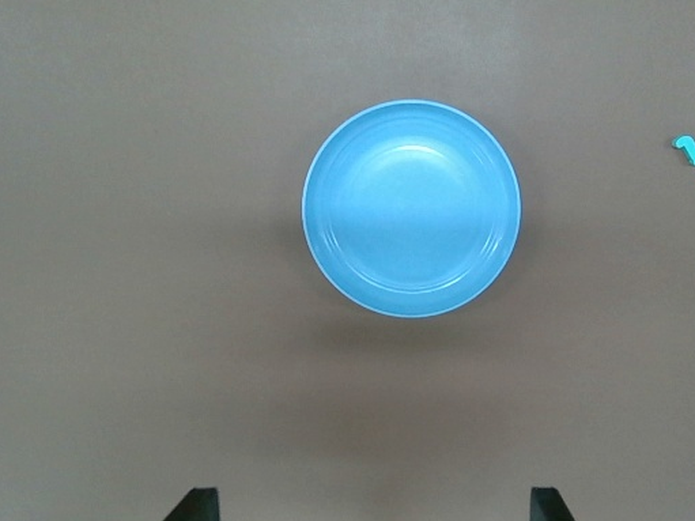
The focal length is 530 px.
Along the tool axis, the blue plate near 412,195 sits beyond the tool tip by 13 inches.
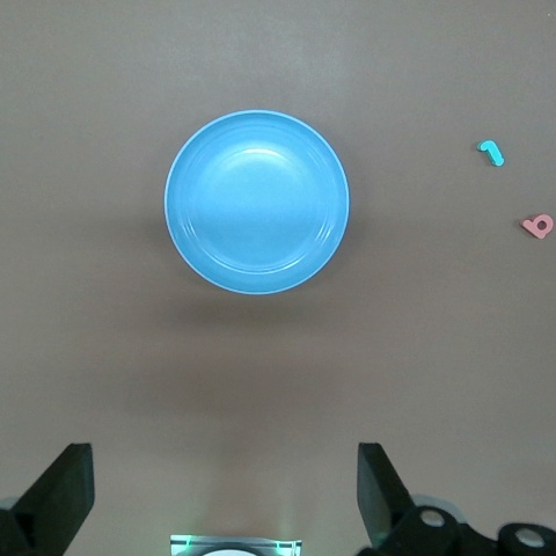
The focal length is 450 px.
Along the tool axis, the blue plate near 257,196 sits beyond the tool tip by 14 inches.
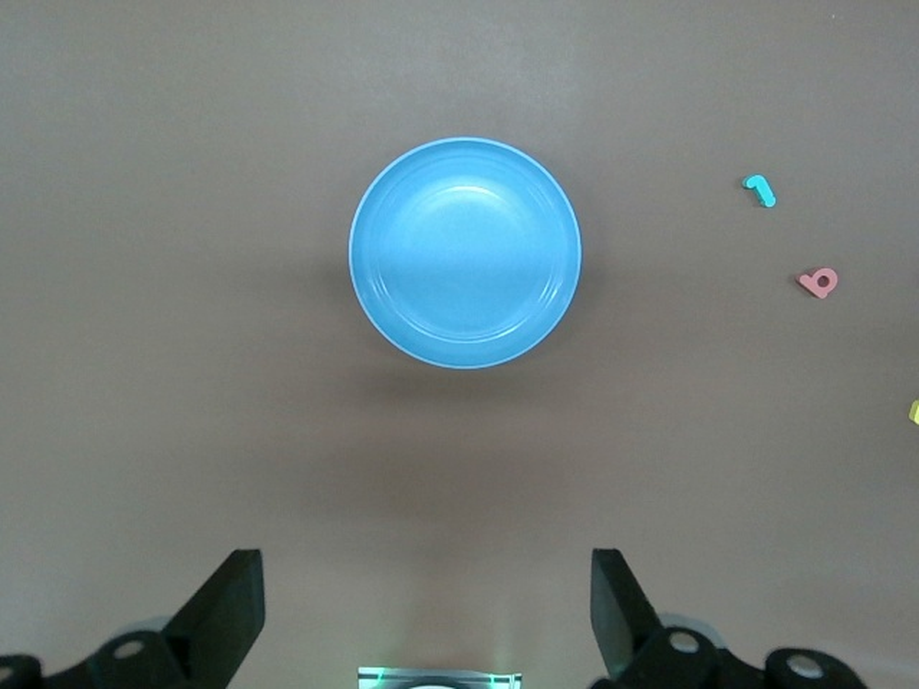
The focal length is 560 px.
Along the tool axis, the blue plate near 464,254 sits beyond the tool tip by 13 inches.
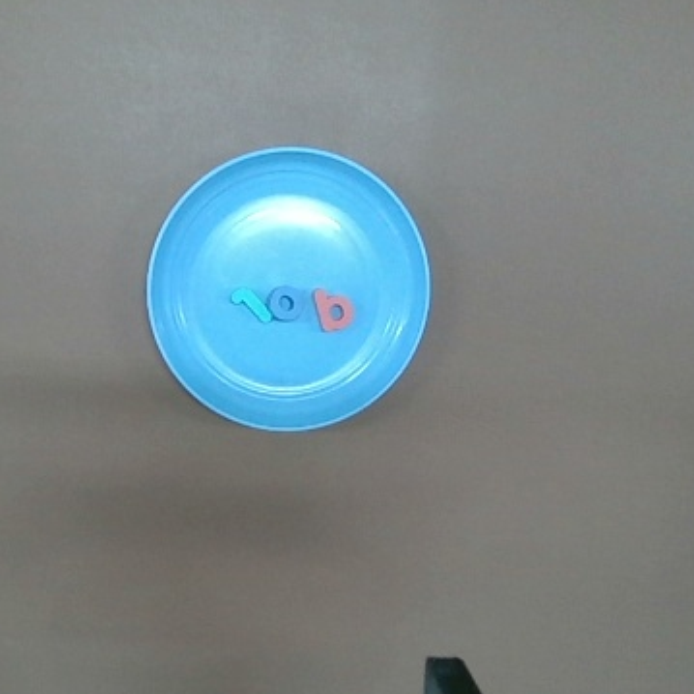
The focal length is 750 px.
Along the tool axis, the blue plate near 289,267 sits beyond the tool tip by 15 inches.
